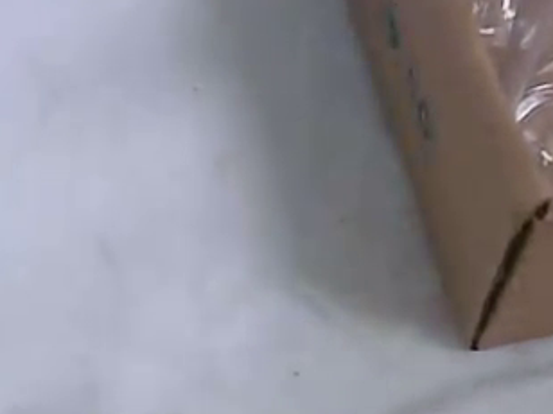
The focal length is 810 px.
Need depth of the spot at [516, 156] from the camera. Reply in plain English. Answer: Looking through the camera, the spot at [516, 156] is about 12.7 centimeters away.
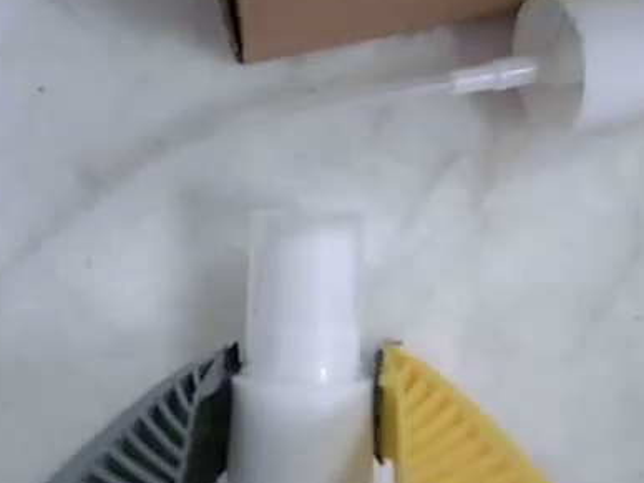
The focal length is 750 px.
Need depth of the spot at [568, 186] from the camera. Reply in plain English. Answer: Looking through the camera, the spot at [568, 186] is about 14.7 centimeters away.
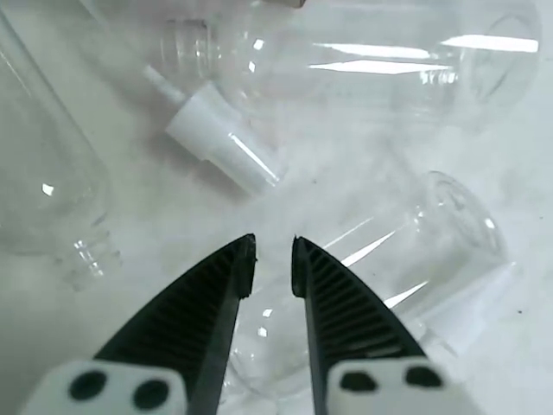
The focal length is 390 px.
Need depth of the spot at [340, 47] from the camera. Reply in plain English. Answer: Looking through the camera, the spot at [340, 47] is about 15.7 centimeters away.
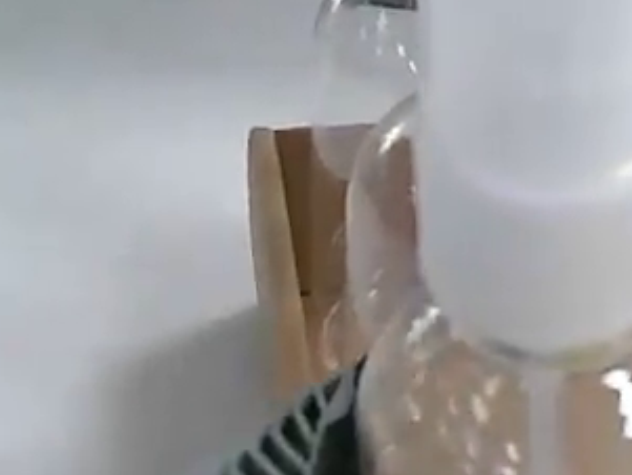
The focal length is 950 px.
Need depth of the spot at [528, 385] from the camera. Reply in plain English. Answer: Looking through the camera, the spot at [528, 385] is about 8.5 centimeters away.
